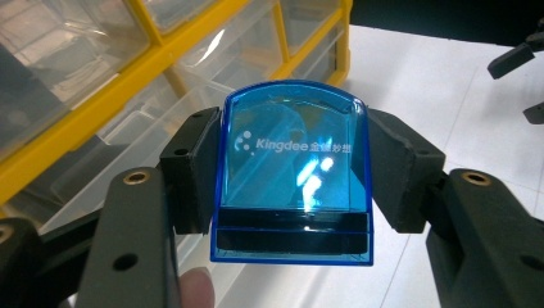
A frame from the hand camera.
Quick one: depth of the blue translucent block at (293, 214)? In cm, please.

9.3 centimeters.

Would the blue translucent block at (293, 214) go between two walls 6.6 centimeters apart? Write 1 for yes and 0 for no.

1

